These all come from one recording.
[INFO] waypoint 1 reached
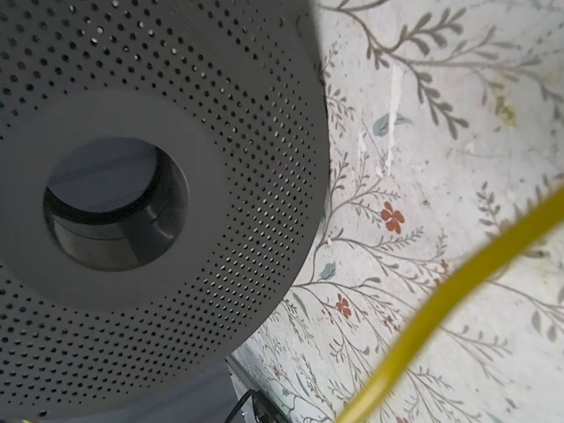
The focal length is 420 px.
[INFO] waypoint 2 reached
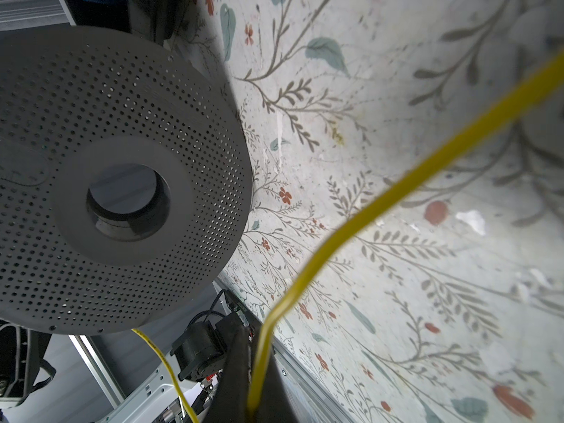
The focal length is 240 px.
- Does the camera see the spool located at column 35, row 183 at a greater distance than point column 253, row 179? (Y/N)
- N
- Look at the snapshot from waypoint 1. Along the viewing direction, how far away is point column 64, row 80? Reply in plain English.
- Somewhere near 0.152 m.
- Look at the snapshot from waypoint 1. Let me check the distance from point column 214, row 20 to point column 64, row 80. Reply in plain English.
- Just about 0.058 m.
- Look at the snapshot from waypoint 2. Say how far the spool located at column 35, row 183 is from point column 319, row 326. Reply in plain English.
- Roughly 0.242 m in a straight line.
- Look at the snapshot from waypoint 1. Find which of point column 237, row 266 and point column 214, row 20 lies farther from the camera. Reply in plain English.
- I'd go with point column 237, row 266.
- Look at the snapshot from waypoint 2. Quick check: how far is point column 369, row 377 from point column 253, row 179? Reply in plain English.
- My estimate is 0.176 m.
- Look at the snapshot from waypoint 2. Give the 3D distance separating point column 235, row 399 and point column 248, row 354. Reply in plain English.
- Roughly 0.018 m in a straight line.
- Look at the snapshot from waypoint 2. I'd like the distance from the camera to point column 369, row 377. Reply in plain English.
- I'd estimate 0.197 m.
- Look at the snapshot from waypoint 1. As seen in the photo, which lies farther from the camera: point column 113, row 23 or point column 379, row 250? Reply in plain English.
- That's point column 379, row 250.
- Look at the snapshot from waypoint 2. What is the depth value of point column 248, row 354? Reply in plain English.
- It's about 0.078 m away.
